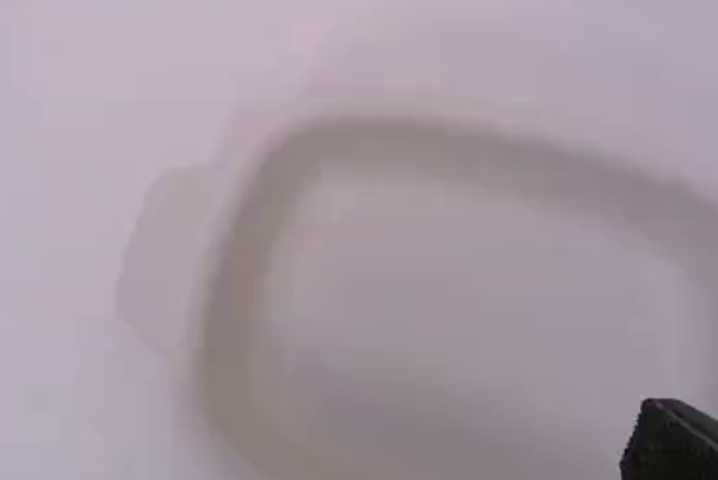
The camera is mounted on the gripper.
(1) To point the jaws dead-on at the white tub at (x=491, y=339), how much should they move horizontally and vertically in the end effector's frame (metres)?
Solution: right by 0.081 m, then down by 0.100 m
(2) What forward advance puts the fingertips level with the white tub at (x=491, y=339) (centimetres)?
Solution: 14.8 cm
